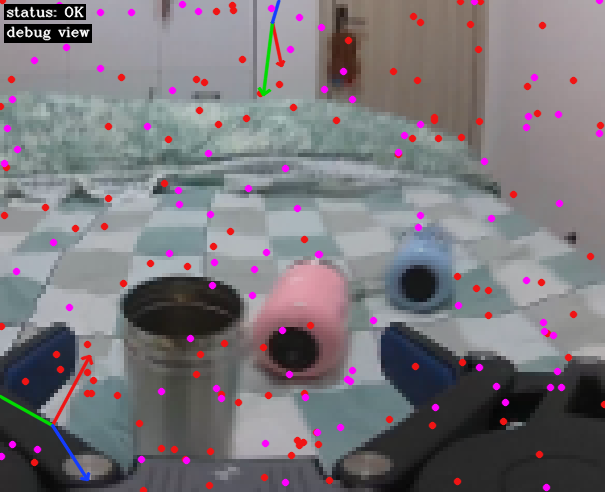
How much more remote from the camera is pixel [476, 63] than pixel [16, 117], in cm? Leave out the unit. 129.5
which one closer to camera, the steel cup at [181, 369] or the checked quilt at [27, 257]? steel cup
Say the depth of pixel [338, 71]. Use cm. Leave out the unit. 218.8
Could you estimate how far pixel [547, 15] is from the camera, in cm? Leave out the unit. 185.2
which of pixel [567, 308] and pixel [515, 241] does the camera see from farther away pixel [515, 241]
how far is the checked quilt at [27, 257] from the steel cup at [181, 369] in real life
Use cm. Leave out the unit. 50.6
